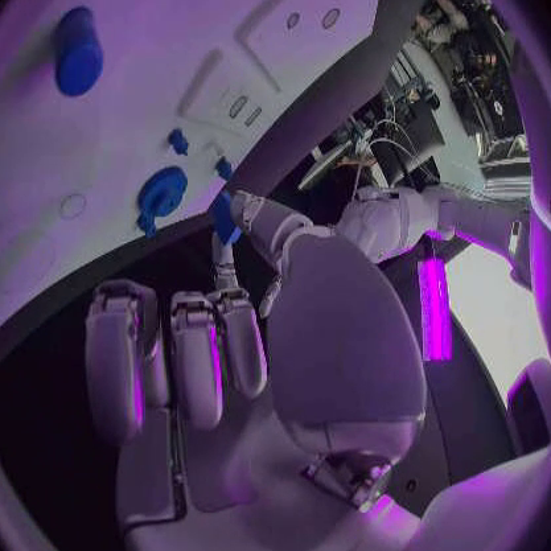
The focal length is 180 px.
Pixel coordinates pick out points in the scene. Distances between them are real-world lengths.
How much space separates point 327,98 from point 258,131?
17.3 cm

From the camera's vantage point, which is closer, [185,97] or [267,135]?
[185,97]

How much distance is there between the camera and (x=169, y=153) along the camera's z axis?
0.142 m

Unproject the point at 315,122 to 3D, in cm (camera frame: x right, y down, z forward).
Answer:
(9.6, -28.7, 35.5)

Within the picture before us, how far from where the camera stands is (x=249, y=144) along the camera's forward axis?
25.1cm

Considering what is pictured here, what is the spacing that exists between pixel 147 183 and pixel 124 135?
66 millimetres

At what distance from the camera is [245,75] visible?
12.1 centimetres

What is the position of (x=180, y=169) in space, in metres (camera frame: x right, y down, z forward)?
(-0.106, -0.095, 0.169)

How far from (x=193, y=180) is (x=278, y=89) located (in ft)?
0.476

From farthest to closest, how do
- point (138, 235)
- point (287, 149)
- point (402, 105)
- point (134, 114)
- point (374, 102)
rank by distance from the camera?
1. point (402, 105)
2. point (374, 102)
3. point (287, 149)
4. point (138, 235)
5. point (134, 114)

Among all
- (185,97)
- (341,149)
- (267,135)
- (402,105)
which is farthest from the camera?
(341,149)

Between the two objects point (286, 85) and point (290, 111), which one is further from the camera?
point (290, 111)

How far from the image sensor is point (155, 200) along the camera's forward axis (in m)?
0.162

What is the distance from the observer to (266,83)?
0.147m

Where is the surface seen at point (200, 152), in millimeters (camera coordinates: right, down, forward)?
(-87, -116, 178)

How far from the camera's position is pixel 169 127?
11.5cm

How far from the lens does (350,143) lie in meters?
1.243

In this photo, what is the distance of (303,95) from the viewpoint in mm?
225

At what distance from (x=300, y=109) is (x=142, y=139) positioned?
0.263m

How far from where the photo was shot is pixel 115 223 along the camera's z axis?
14.3 centimetres

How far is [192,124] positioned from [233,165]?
0.471 feet

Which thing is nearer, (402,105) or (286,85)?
(286,85)

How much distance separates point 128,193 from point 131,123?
0.229 feet
